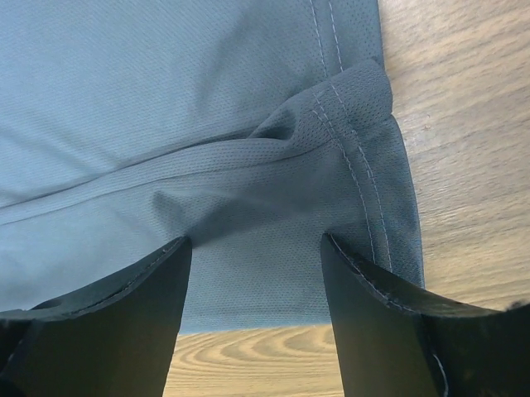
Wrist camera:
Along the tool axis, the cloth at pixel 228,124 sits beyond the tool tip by 0.03m.
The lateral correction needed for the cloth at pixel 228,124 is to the left.
